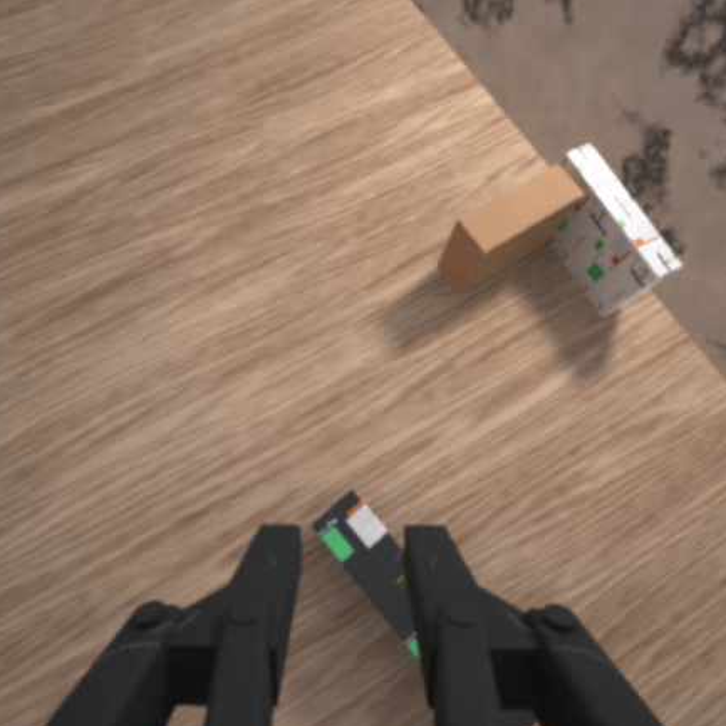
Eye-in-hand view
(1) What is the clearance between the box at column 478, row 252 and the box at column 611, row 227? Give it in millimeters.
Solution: 5
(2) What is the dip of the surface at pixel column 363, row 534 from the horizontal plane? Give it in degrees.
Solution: 0
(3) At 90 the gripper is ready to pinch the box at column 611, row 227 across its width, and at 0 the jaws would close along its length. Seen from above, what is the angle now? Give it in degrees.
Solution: 64
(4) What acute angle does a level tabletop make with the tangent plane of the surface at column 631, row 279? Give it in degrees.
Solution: 90
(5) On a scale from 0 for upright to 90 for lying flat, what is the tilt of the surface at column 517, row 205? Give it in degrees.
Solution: 90
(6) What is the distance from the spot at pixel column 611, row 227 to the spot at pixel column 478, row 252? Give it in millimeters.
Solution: 103
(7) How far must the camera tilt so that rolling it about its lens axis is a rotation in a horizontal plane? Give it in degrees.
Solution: 19
